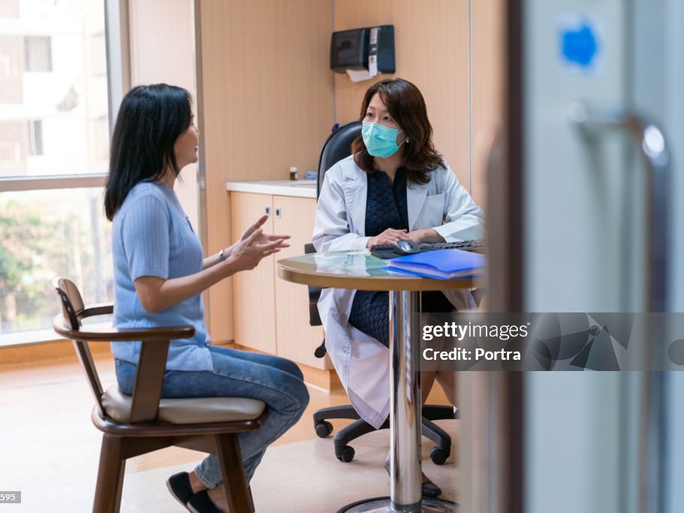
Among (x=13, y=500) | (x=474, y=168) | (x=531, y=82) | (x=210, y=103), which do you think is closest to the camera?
(x=531, y=82)

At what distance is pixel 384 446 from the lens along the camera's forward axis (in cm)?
300

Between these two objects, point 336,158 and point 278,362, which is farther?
point 336,158

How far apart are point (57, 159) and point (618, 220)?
427 cm

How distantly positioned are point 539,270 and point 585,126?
0.08m

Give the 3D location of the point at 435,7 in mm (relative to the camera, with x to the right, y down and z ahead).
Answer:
(405, -1073, 3704)

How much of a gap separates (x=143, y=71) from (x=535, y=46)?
4.24 m

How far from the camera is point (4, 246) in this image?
427 cm

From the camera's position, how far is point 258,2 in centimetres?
424

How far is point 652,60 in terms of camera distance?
1.58 ft

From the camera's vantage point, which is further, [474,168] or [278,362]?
[474,168]

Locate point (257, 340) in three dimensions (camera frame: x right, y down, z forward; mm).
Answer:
(-401, 401, 4087)

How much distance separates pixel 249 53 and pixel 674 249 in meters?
3.92

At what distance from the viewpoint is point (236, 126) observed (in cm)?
423

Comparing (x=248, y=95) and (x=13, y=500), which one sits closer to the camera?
(x=13, y=500)

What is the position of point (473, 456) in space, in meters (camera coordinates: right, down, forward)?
(0.08, 0.12, 0.50)

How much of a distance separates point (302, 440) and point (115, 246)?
1321 mm

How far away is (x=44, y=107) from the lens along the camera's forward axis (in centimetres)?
436

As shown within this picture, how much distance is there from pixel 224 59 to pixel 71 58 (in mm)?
865

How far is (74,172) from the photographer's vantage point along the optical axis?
14.6 ft

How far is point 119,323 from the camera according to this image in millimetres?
2022

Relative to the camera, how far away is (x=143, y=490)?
2619 millimetres

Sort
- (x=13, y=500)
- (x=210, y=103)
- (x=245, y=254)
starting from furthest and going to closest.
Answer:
1. (x=210, y=103)
2. (x=13, y=500)
3. (x=245, y=254)
